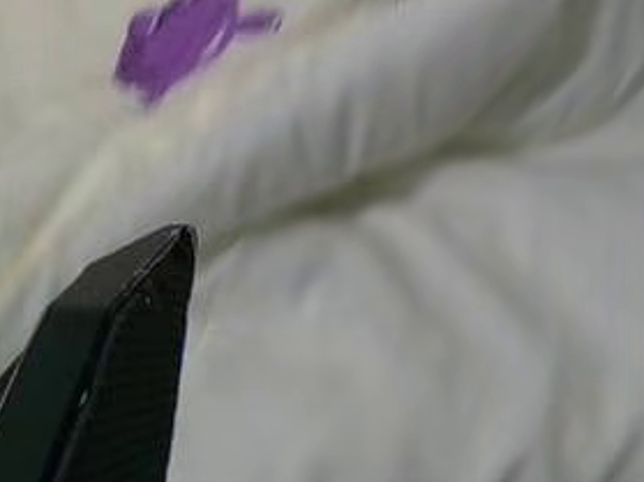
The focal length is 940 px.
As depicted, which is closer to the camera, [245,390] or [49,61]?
[245,390]

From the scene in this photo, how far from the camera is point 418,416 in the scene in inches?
13.38

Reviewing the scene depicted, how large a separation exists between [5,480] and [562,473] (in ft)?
0.956

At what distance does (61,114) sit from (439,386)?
0.306m

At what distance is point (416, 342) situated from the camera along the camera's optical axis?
1.148 ft

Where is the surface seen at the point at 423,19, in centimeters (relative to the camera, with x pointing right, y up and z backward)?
(4.5, 9.8, -41.1)

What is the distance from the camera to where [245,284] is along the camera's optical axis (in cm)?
37.3

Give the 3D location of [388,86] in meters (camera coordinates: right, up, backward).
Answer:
(0.028, 0.066, -0.398)

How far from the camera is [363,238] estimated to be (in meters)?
0.370

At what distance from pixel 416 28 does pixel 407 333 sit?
14.0 cm

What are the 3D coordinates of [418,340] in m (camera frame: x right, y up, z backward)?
(0.035, -0.036, -0.350)

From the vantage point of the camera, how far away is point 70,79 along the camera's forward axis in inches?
22.09

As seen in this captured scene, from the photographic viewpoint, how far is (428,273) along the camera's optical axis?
1.184ft

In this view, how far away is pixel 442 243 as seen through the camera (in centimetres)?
36.6

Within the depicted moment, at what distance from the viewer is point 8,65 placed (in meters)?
0.588

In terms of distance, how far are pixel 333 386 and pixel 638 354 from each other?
0.116m

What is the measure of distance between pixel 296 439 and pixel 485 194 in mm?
120

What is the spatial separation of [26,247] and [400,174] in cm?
15.9

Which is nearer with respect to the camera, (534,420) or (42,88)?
(534,420)

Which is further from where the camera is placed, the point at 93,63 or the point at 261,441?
the point at 93,63

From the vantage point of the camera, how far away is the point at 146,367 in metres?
0.097
